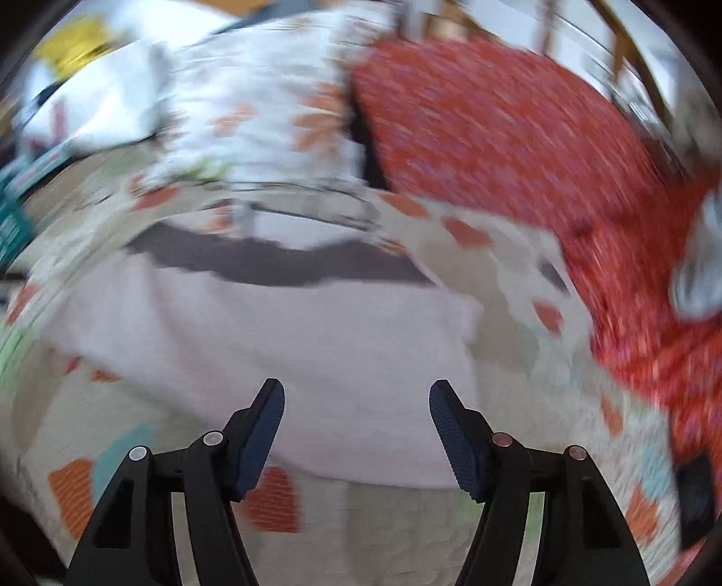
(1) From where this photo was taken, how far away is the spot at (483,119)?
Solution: 15.0 in or so.
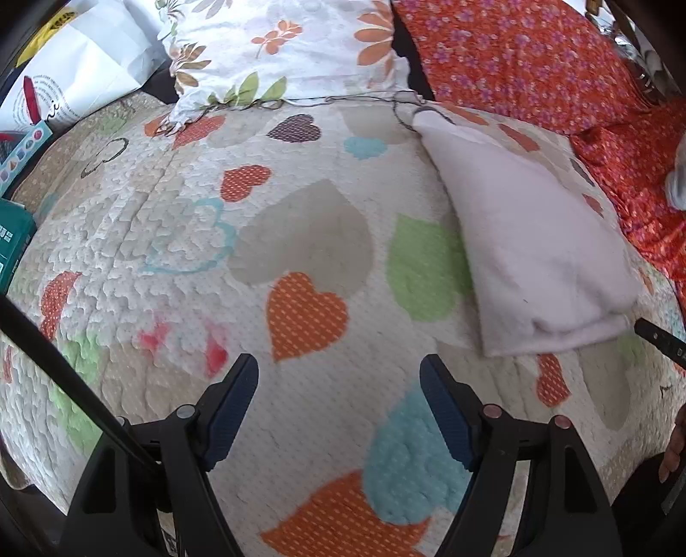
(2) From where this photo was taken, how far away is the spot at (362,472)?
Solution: 4.6 in or so.
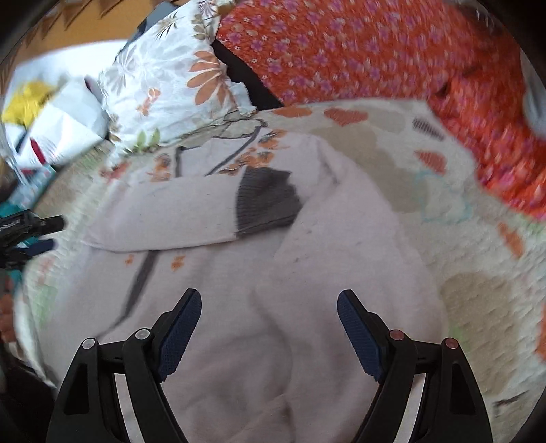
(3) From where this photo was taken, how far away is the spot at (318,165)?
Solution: 9.6 in or so.
